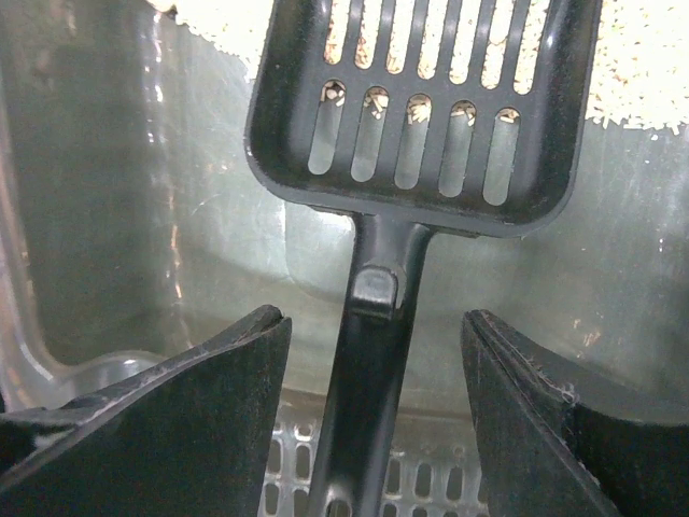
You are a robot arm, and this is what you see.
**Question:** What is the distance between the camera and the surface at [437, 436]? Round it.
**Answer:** approximately 17 cm

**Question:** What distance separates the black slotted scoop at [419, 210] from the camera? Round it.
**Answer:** approximately 14 cm

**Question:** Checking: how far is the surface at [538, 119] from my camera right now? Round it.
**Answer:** approximately 16 cm

